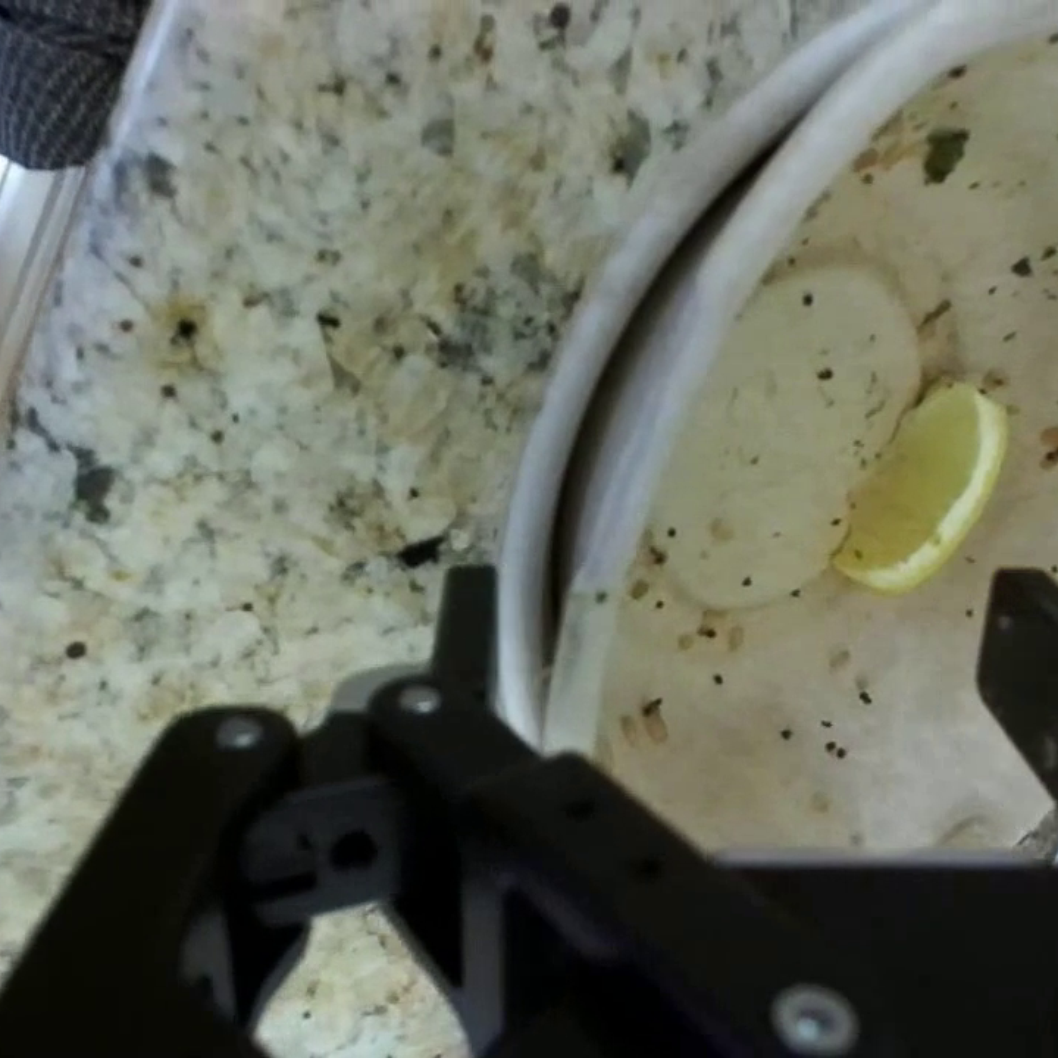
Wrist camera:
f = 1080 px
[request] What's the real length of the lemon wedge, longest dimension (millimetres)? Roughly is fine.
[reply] 55 mm.
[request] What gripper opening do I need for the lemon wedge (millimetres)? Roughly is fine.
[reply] 28 mm.
